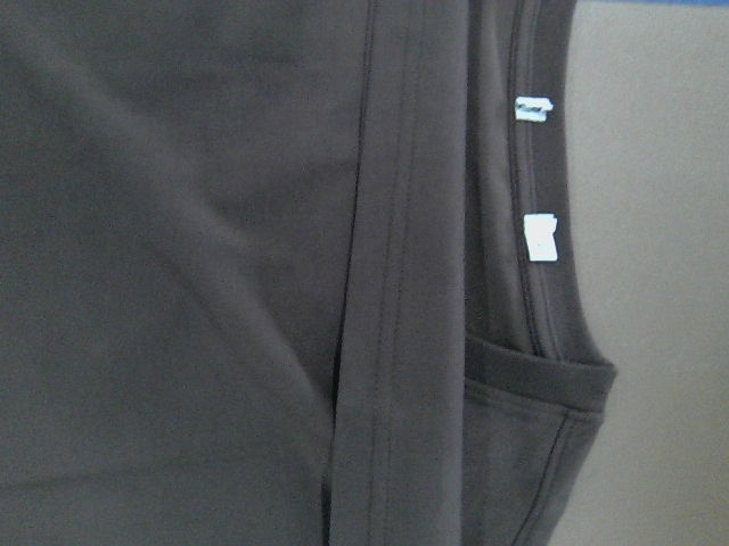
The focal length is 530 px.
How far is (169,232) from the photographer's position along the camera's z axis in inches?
8.48

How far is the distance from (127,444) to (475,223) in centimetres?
16.6

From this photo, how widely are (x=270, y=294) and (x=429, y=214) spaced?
0.072 metres

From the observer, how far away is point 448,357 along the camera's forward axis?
0.211m

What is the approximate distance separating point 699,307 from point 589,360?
5.2 cm

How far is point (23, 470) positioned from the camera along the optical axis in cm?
20.8

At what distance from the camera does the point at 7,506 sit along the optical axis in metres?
0.206

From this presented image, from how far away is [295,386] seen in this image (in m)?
0.212

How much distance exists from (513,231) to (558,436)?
3.33 inches

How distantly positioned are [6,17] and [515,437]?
275 mm

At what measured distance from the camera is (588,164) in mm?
221

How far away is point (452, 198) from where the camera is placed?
21.2cm

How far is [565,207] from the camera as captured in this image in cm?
21.8

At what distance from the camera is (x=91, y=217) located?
216 mm

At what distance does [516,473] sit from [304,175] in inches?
5.83

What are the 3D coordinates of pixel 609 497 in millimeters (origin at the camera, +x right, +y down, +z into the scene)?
(98, 91, 211)

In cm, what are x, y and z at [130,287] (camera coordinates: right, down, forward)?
(-9.6, 0.6, 21.4)

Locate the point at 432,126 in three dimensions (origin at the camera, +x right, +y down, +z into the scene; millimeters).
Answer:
(27, -59, 215)
